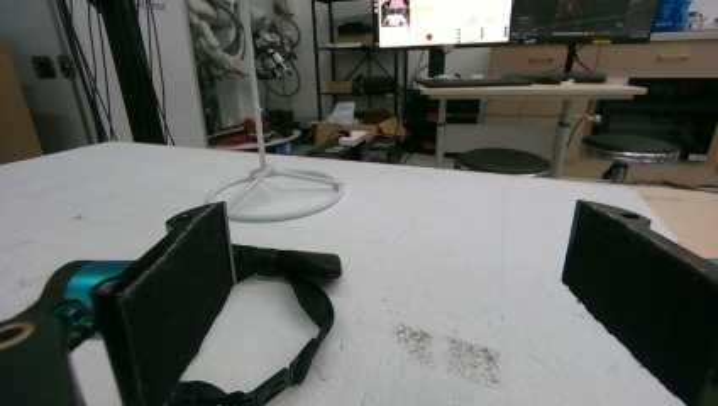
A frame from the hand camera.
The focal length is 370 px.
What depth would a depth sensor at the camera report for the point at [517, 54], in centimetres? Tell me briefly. Roughly 227 cm.
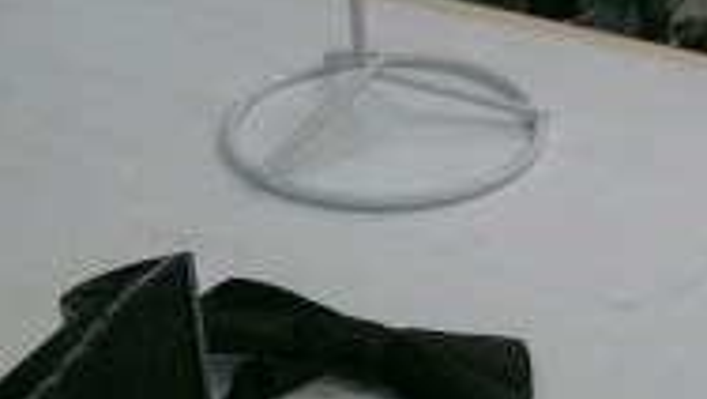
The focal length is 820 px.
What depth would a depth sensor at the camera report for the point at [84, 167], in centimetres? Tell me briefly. Roughly 35 cm.
